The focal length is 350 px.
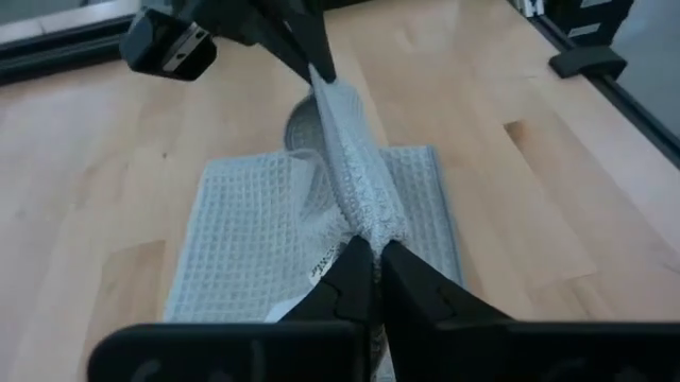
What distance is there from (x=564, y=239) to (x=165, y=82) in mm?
408

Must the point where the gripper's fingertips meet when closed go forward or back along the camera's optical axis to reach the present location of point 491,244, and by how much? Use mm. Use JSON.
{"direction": "forward", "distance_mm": 113}

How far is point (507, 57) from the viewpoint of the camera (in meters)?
0.326

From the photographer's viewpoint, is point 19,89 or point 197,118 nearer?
point 197,118

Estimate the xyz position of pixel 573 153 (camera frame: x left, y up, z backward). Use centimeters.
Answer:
(-17.1, 3.1, -25.3)

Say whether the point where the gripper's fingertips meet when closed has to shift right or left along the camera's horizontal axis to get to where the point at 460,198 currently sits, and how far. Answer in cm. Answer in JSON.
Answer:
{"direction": "right", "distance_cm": 7.4}

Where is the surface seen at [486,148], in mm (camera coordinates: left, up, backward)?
(-112, 36, -268)

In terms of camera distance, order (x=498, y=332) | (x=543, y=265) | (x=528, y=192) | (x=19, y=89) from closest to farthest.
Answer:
(x=498, y=332), (x=543, y=265), (x=528, y=192), (x=19, y=89)

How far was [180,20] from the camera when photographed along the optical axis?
213 mm

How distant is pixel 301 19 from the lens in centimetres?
18.6

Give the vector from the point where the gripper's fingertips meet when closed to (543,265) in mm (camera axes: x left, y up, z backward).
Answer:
(-113, -25, -100)

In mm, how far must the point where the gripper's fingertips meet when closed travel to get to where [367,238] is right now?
12

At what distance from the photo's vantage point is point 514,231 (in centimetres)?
22.5

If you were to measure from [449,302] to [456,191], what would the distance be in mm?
197

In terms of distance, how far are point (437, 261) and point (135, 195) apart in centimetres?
25.1

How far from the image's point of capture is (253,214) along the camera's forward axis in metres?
0.262

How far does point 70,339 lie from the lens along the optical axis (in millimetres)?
225

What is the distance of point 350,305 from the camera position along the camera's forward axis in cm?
6.4

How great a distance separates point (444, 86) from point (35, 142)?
1.359ft

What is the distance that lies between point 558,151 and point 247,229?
240 mm

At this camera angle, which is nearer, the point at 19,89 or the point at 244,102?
the point at 244,102

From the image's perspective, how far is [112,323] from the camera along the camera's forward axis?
0.227 meters

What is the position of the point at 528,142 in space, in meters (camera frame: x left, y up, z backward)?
(-0.144, 0.040, -0.265)

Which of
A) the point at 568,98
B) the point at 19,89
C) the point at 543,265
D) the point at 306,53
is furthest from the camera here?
the point at 19,89

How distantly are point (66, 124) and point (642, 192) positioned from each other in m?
0.517

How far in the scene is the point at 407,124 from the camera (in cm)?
29.4

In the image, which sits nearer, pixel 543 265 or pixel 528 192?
pixel 543 265
